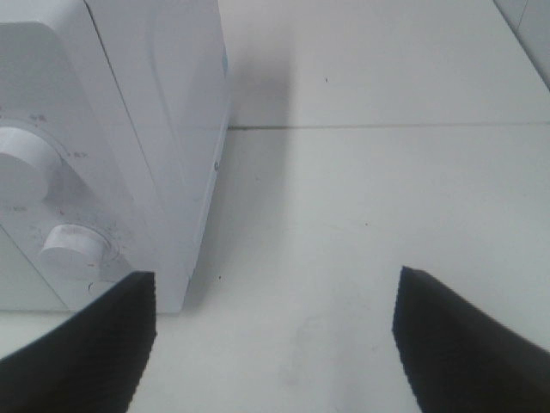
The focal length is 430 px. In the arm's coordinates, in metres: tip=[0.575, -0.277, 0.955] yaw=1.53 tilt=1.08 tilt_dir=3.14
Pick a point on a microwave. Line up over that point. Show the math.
Microwave: pixel (115, 90)
Going straight down, the gripper lands: below the picture
Offset right in the picture ≈ -0.083 m
Offset up in the picture ≈ 0.134 m
Picture right, in the arm's axes = (cos(yaw), sin(yaw)) = (cos(1.53), sin(1.53)) = (0.041, 0.999)
Picture up, in the arm's axes = (-sin(yaw), cos(yaw)) = (-0.999, 0.041)
Move = offset right · picture right + offset up · picture up = -0.083 · (0.041, 0.999) + 0.134 · (-0.999, 0.041) = (-0.137, -0.077) m
New position = tip + move = (0.575, -0.277) + (-0.137, -0.077) = (0.438, -0.354) m
Length of the move = √((-0.137)² + (-0.077)²) = 0.157 m
Lined up to begin with (within 0.02 m)? 0.157 ≥ 0.02, so no
